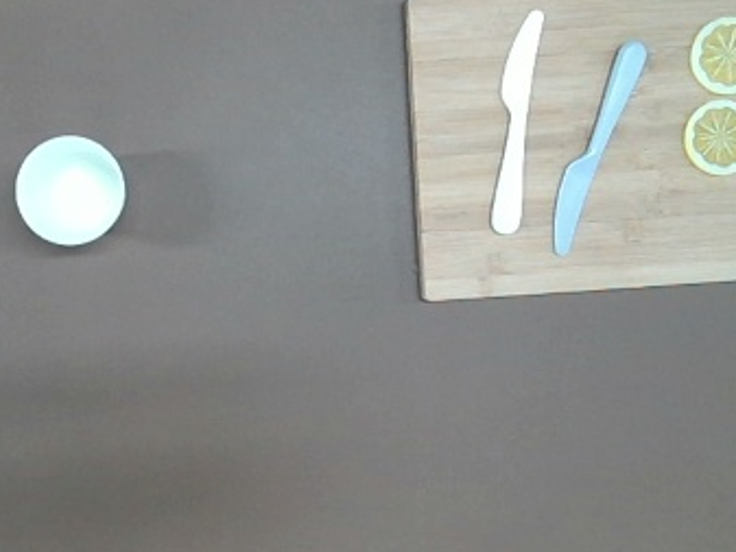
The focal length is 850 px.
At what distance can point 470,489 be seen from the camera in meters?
0.70

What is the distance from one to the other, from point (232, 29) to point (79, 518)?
414 millimetres

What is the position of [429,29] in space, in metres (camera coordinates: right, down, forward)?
(0.046, -0.190, 0.670)

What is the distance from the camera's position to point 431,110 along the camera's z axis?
2.205ft

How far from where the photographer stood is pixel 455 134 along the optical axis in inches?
26.56

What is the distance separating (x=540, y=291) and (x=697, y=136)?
17.1cm

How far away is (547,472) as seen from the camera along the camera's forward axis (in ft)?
2.33

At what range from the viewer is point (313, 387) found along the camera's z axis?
684mm

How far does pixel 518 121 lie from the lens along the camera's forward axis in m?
0.68

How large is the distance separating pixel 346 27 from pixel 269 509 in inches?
15.47

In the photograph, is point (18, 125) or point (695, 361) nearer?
point (18, 125)

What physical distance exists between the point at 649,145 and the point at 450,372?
235 millimetres

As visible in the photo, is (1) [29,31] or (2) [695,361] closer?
(1) [29,31]

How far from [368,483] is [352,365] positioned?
3.88 inches

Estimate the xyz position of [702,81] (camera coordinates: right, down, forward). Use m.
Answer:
(0.257, -0.150, 0.694)

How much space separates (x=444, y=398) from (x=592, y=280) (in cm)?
15.0

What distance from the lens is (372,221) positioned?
0.68 m

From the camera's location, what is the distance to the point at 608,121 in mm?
685

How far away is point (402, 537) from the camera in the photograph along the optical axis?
698 mm

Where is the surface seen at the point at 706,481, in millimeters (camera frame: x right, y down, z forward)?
(277, 170, 727)

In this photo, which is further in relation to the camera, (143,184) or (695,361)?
(695,361)
